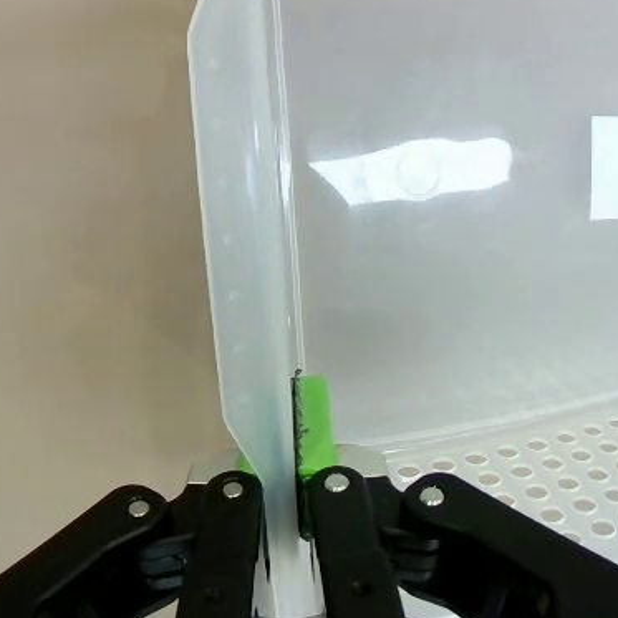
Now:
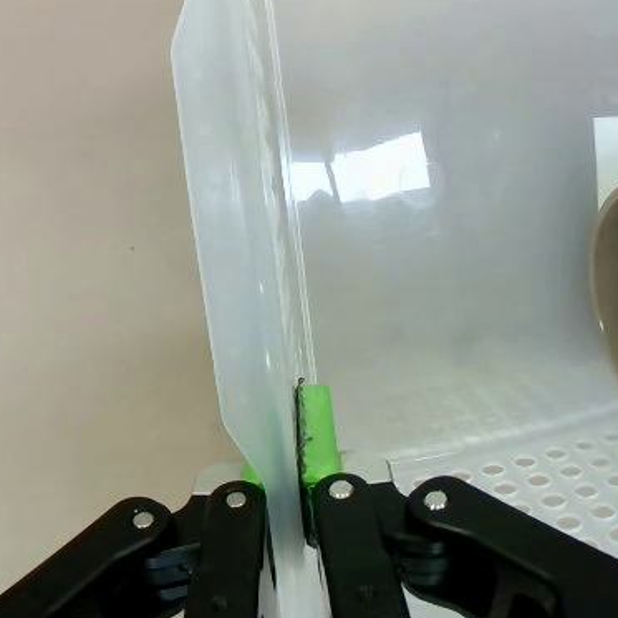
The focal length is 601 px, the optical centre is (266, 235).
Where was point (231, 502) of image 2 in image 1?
on the gripper
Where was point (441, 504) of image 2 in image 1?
on the gripper
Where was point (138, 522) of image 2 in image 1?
on the gripper
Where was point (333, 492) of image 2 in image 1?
on the gripper
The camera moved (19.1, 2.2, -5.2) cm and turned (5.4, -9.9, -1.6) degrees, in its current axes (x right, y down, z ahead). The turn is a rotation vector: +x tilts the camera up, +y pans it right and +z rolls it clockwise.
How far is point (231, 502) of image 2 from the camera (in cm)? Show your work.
In image 1: it moves with the camera, so can't triangulate
Depth ~ 9.9 cm
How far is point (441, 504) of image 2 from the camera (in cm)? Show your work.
In image 1: it moves with the camera, so can't triangulate
Depth ~ 9.3 cm
